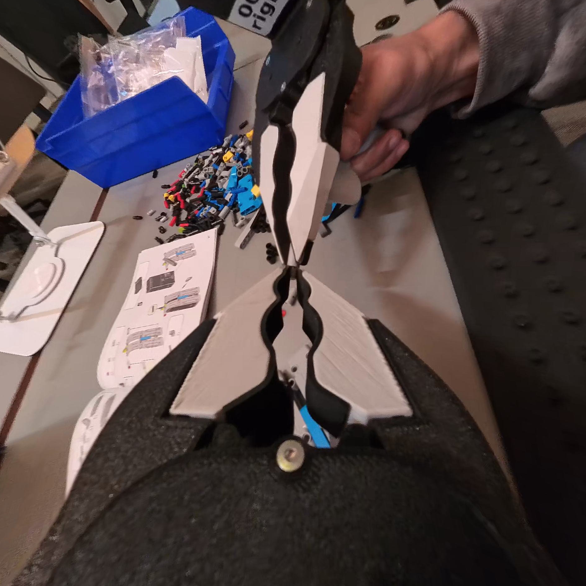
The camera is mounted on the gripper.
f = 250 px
1. Give the depth of the grey counter at (368, 284) relative to the camera. Report lengths in millimetres.
225 millimetres
2. Would you say the open white instruction booklet at (169, 303) lies more than 660 millimetres from where the camera is? Return a boolean.
False
3. So how far away from us is the spot at (69, 386) in this picture (millimetres)?
302 millimetres
4. Given the spot at (223, 69) and the spot at (285, 293), return the one farther from the camera.
The spot at (223, 69)
